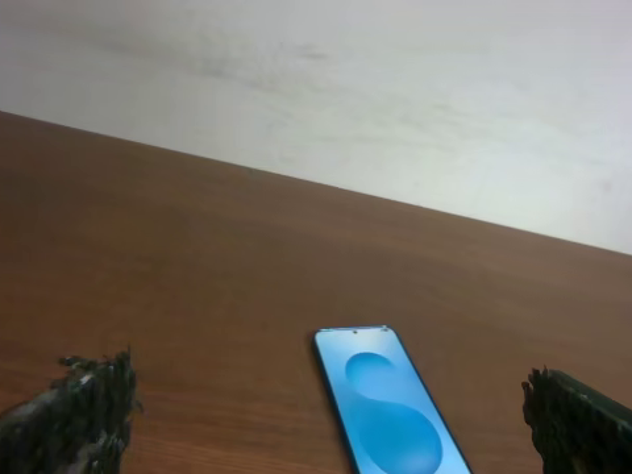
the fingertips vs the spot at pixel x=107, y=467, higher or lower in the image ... higher
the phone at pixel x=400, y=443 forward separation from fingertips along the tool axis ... 122 mm
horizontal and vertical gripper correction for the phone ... right 41 mm, down 172 mm
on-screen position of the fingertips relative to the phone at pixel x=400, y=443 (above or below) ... above
